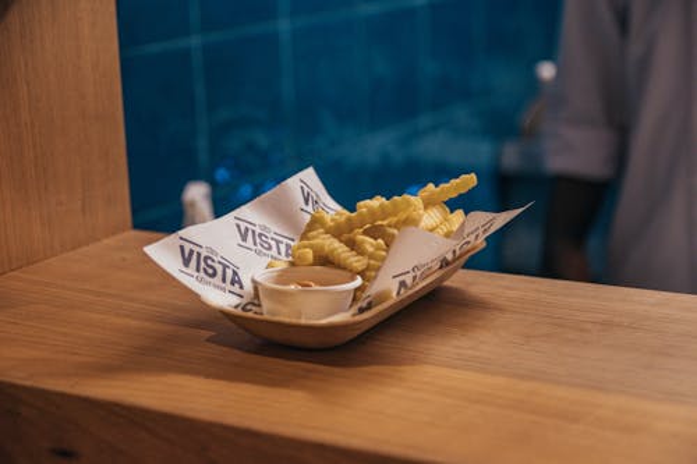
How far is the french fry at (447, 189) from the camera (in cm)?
95.0
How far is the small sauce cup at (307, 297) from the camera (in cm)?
86.9
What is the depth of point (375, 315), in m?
0.862
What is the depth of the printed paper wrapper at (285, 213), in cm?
93.5
